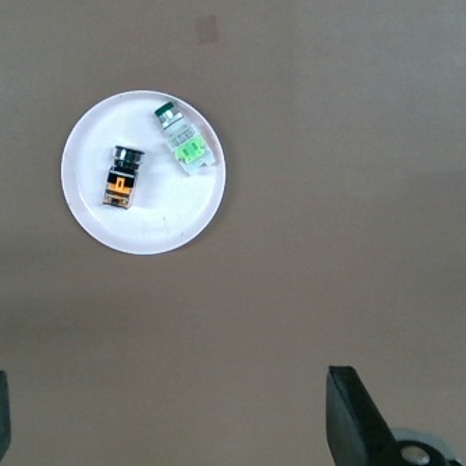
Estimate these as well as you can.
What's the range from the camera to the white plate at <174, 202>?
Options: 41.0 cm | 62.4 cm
62.4 cm
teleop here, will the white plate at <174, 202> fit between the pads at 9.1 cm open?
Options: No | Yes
No
